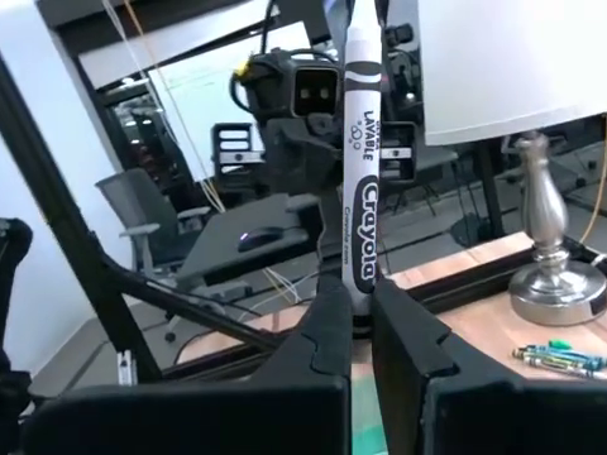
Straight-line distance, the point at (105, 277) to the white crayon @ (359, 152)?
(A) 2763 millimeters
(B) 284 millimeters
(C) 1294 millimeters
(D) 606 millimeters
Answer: (D)
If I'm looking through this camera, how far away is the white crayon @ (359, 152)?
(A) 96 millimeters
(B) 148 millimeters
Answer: (A)
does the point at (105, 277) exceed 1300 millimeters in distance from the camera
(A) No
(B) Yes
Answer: (A)
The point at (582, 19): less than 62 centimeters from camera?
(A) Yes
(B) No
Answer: (A)
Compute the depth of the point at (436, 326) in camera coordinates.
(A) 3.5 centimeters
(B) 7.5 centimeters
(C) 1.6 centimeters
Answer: (B)
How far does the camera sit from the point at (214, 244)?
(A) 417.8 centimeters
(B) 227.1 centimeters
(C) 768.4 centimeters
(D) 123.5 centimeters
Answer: (D)
